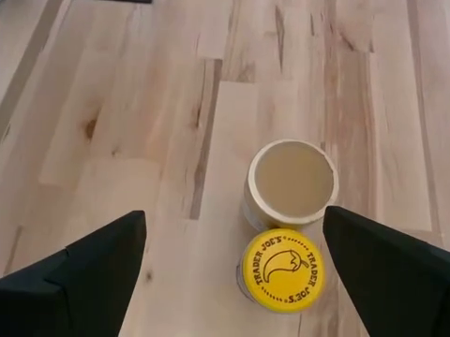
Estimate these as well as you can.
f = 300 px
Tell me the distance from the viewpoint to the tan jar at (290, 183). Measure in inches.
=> 8 in
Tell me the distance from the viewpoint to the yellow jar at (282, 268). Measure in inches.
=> 7 in
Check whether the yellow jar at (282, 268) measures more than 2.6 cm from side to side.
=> yes
